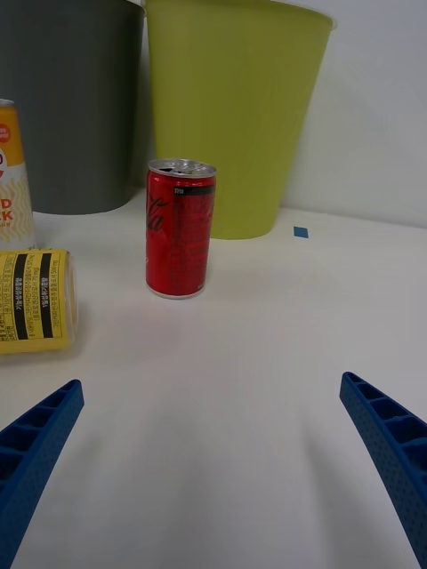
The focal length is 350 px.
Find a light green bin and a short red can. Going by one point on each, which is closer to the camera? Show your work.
Light green bin: pixel (233, 111), depth ≈ 34.1 cm
Short red can: pixel (181, 229), depth ≈ 26.2 cm
Depths: 26.2 < 34.1
Answer: short red can
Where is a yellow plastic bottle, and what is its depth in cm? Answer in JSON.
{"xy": [32, 299], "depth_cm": 19.0}
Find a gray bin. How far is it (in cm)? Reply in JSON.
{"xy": [67, 98], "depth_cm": 36.3}
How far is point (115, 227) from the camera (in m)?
0.42
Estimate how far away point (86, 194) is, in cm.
43.1
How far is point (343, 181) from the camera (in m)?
0.53
